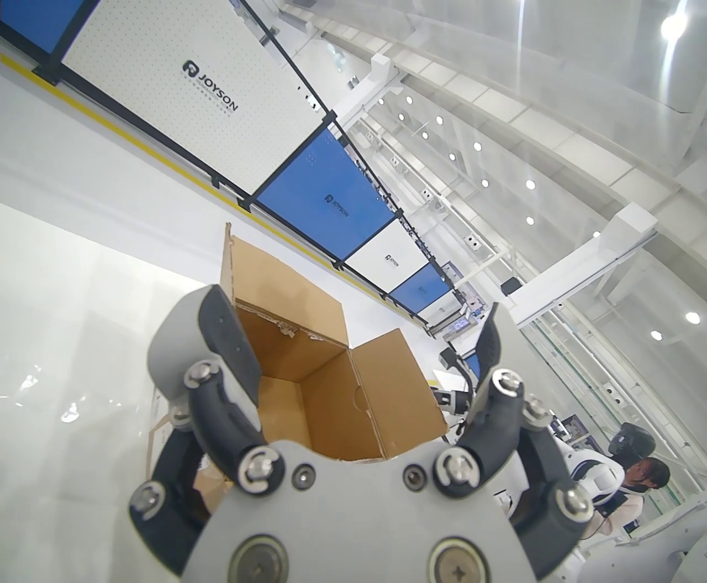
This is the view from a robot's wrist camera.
How far off is the box near (308, 342) from whoever took this picture? -> 51.5 centimeters.
What's the camera's distance to the spot at pixel (101, 374)? -> Close to 32.6 centimeters.
Estimate how far from the lens the spot at pixel (427, 434) is. -> I'd estimate 44.1 centimeters.
closest to cam between the spot at pixel (124, 149) and the spot at pixel (641, 369)? -> The spot at pixel (124, 149) is closer to the camera.
Let me know the depth of the spot at pixel (119, 333). -> About 37.4 centimeters from the camera.
